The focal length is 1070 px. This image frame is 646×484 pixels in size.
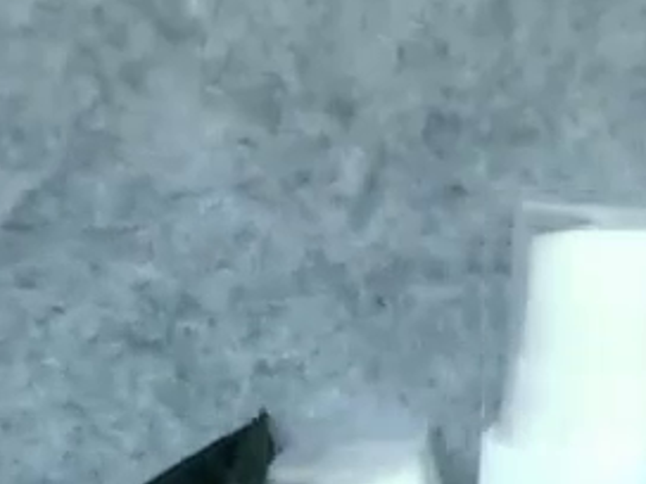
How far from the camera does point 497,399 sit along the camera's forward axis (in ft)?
0.378

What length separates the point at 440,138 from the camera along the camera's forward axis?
0.363ft

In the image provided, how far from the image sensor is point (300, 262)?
113 millimetres

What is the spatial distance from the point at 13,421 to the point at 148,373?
0.053ft

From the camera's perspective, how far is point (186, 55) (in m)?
0.110

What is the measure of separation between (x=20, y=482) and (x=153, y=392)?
0.060 ft

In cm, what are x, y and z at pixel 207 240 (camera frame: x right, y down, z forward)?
(-1.2, 0.0, 11.3)

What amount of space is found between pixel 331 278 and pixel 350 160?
0.041ft

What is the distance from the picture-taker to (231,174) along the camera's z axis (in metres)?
0.111

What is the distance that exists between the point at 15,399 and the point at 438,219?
0.050 m

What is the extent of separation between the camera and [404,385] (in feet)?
0.377

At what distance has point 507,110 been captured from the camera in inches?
4.34

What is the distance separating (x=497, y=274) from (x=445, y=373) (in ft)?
0.040

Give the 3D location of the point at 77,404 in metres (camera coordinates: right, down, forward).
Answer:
(-0.027, 0.018, 0.115)

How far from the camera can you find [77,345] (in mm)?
114

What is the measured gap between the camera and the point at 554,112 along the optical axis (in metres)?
0.110

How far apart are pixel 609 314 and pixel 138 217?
0.049 meters

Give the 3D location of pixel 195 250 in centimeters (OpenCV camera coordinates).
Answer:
(-1.3, 0.1, 11.3)
